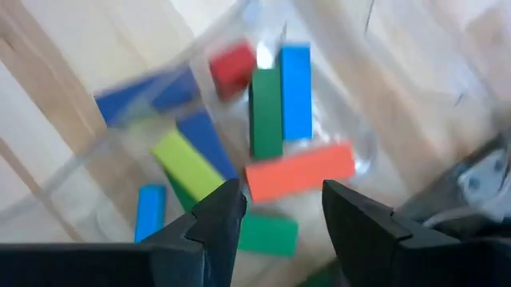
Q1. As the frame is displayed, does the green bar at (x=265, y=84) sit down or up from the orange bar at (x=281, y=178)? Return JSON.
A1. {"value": "up"}

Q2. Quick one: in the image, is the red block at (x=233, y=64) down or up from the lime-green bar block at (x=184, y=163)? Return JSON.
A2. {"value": "up"}

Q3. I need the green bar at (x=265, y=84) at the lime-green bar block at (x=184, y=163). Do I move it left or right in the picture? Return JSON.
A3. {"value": "left"}

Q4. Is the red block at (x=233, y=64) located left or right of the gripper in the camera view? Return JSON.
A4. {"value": "left"}

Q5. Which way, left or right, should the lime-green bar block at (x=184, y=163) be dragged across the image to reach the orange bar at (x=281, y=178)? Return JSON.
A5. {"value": "right"}

